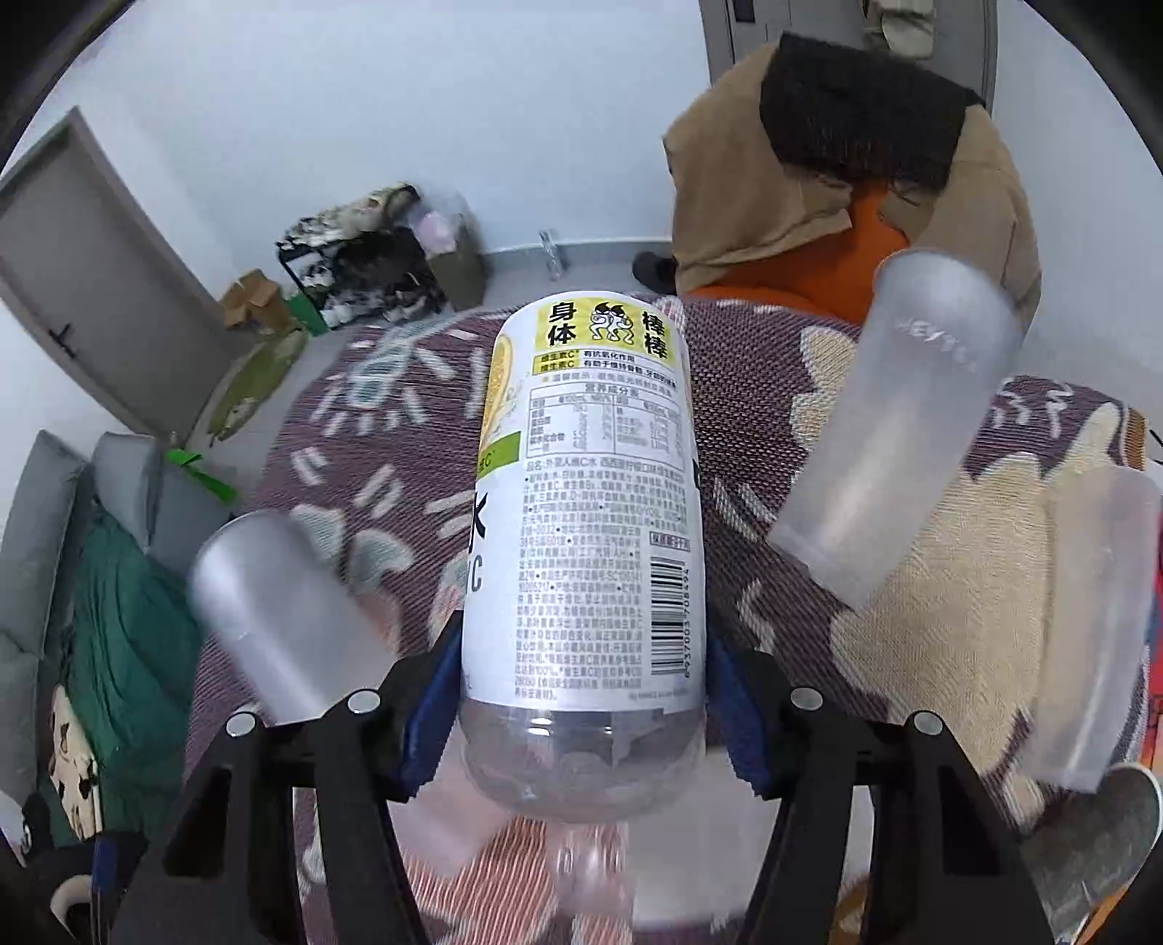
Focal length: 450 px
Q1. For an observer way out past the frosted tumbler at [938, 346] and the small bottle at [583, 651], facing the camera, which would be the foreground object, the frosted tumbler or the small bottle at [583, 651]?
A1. the frosted tumbler

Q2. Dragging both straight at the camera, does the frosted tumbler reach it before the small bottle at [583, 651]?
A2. no

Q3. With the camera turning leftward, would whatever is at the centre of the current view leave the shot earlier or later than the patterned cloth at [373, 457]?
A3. earlier

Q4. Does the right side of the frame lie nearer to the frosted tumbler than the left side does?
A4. yes

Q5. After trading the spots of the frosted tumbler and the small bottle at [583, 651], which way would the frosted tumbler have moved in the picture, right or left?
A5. left

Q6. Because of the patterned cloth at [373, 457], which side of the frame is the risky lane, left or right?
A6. left

